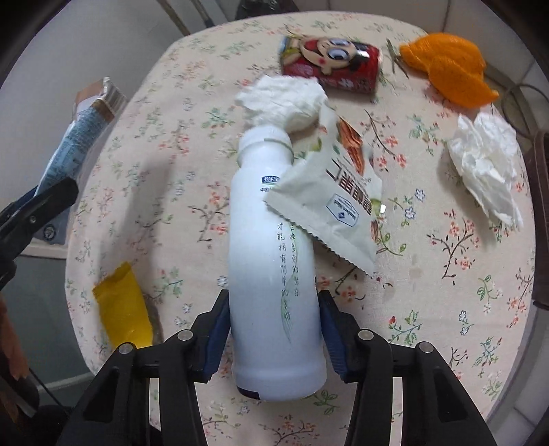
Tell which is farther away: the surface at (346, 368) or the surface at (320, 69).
surface at (320, 69)
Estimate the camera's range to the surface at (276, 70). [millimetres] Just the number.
172
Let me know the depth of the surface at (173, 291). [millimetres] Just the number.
174
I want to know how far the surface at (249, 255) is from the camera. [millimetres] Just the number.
100
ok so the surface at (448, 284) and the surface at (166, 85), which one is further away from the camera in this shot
surface at (166, 85)
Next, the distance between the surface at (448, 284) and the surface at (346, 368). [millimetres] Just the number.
121
